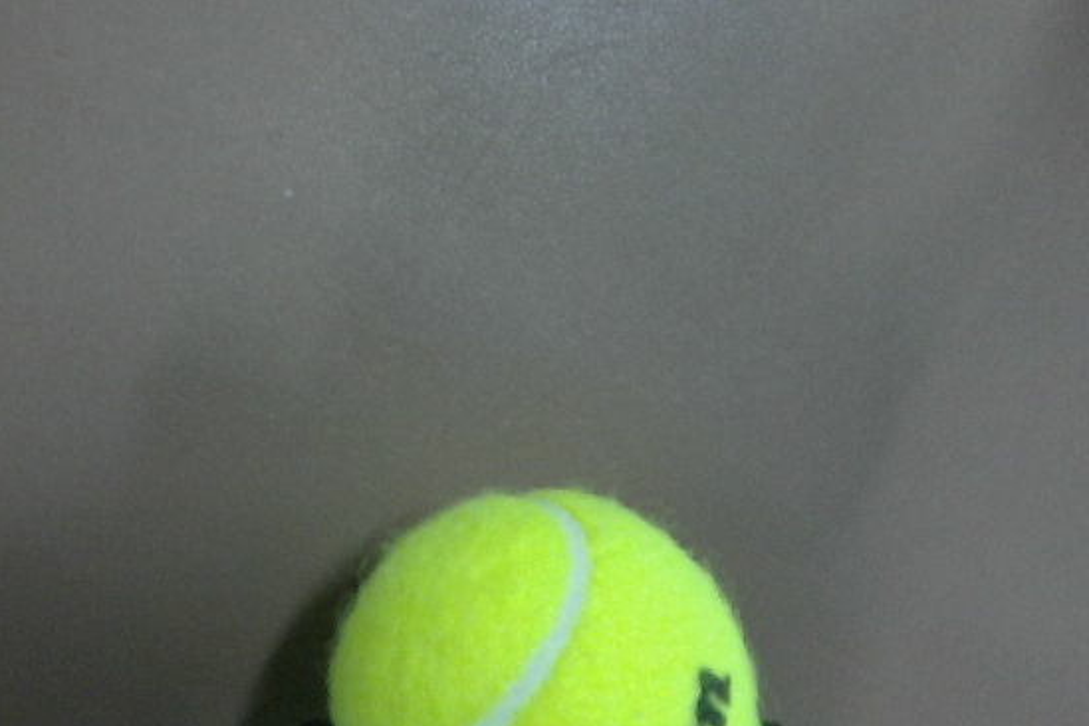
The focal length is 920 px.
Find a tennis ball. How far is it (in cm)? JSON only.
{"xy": [540, 615], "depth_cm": 13.0}
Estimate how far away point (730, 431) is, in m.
0.188
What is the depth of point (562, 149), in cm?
18.4
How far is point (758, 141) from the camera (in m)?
0.191
